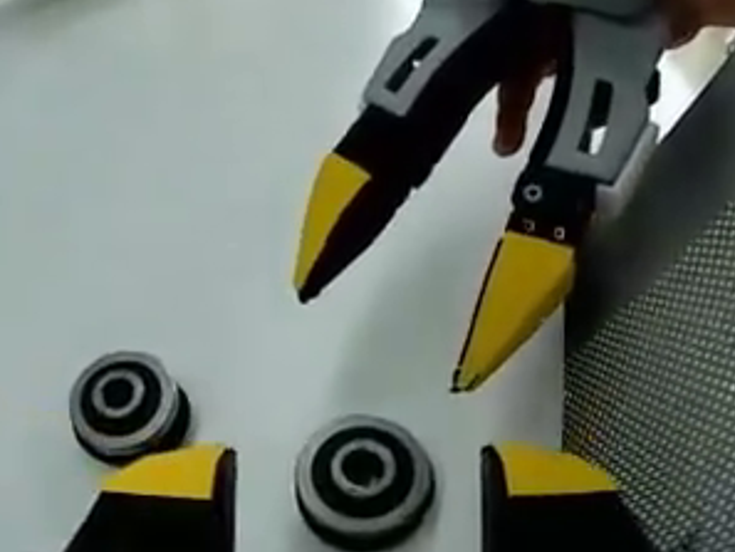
Please report the distance between the lens and the spot at <263, 335>.
A. 5 centimetres B. 13 centimetres C. 21 centimetres D. 8 centimetres
-> C. 21 centimetres
What's the length of the vector from the spot at <441, 375> to the spot at <251, 209>?
A. 4 centimetres B. 23 centimetres C. 13 centimetres D. 8 centimetres
-> C. 13 centimetres
Report the depth value at the spot at <251, 209>.
A. 54 centimetres B. 6 centimetres C. 13 centimetres D. 27 centimetres
-> D. 27 centimetres
Depth to the spot at <713, 132>, please.
A. 59 centimetres B. 107 centimetres C. 32 centimetres D. 18 centimetres
-> D. 18 centimetres
Straight-line distance, the spot at <263, 335> to the spot at <449, 23>?
A. 30 centimetres B. 21 centimetres C. 10 centimetres D. 14 centimetres
-> D. 14 centimetres
